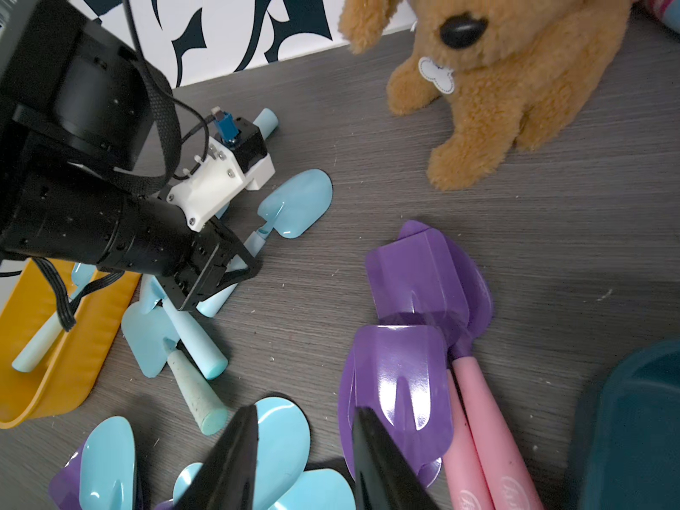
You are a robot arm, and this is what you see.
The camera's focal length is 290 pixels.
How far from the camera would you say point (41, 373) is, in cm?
35.2 cm from the camera.
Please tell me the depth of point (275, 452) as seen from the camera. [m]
Point (275, 452) sits about 0.240 m away.
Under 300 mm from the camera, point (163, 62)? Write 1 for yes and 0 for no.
0
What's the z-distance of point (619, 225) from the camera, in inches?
9.4 in or so.
